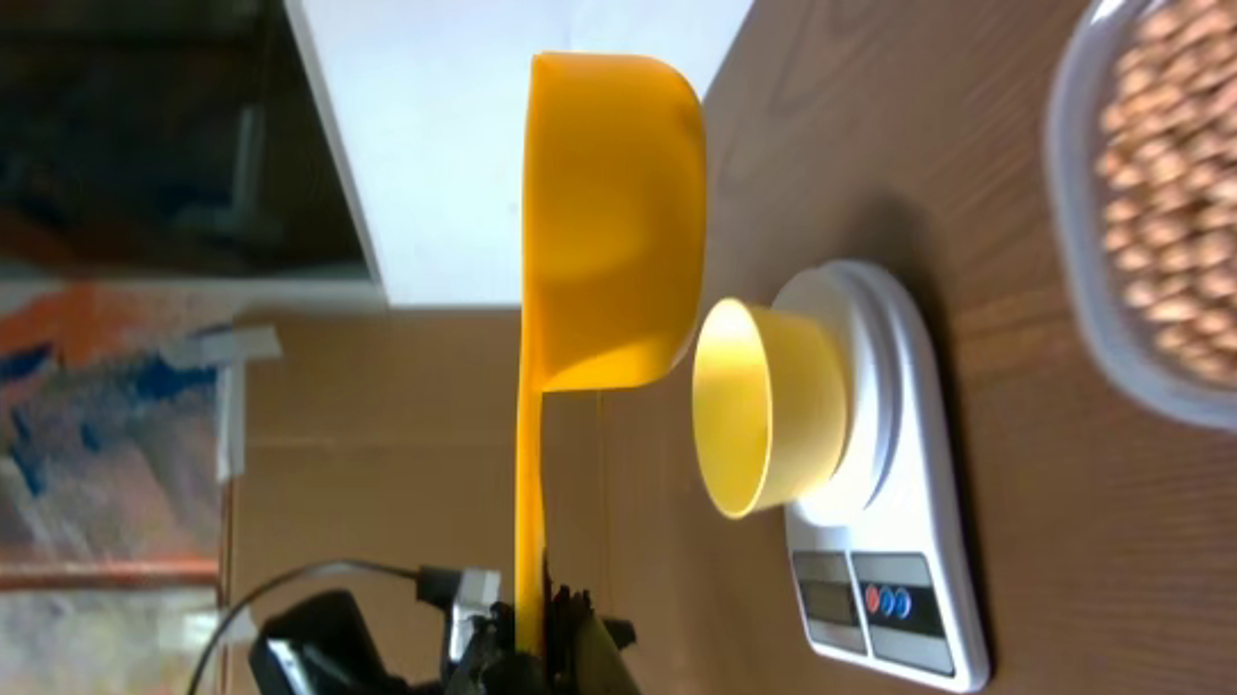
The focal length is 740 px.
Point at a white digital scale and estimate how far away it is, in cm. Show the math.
Location: (875, 534)
Opposite edges: (827, 265), (902, 677)
Apparent size = √((902 - 827)² + (677 - 265)²) = 419 px
Real size ≈ 21.3 cm
Depth = focal length · real size / apparent size = 740 · 21.3 / 419 = 37.6 cm
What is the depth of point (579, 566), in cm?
116.2
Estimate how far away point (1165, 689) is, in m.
0.24
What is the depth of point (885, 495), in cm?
36.3
